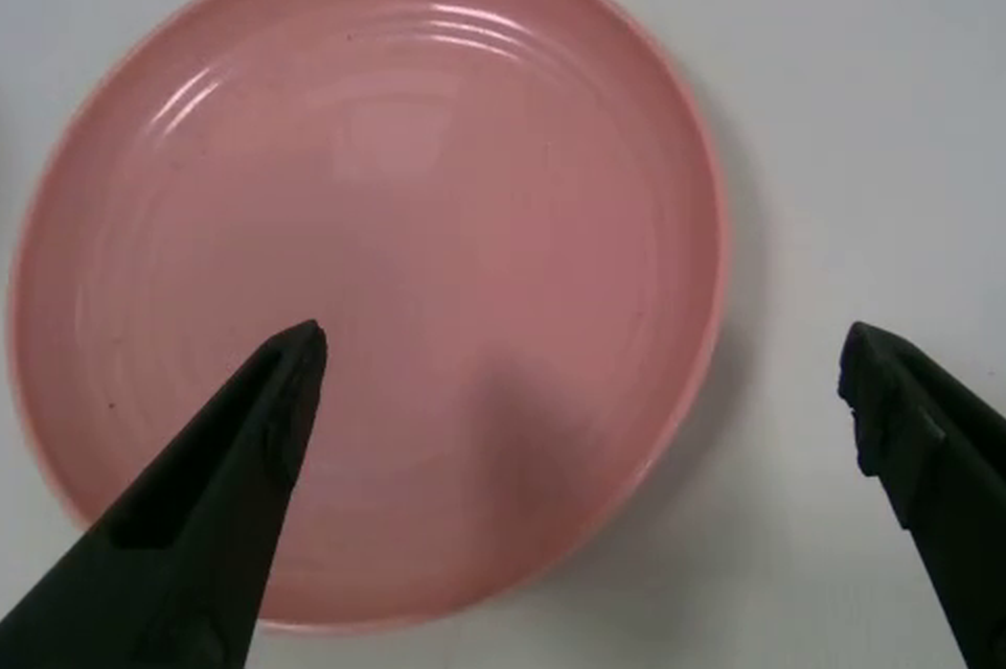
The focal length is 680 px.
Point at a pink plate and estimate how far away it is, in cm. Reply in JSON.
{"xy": [377, 274], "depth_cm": 18.2}
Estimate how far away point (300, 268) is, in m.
0.185
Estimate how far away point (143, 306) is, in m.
0.185
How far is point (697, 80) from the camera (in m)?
0.183
